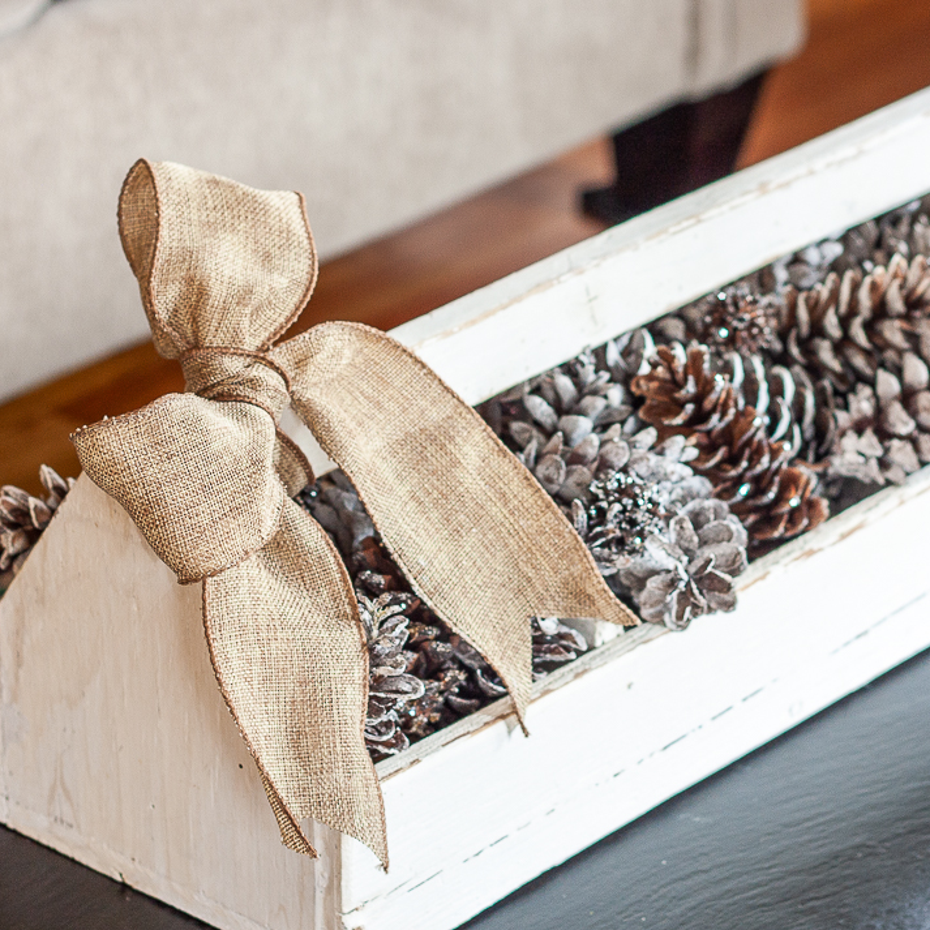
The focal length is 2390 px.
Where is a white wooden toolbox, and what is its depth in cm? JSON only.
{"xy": [637, 695], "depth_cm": 102.4}
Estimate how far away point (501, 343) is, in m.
1.048
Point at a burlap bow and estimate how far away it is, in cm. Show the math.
Location: (256, 474)
Opposite edges: (162, 166), (386, 865)
Apparent size = √((386 - 162)² + (865 - 166)²) = 734 px
Actual size ≈ 29.9 cm
Depth = focal length · actual size / apparent size = 2390 · 29.9 / 734 = 97.4 cm
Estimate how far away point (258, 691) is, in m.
0.939
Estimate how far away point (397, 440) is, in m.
0.986
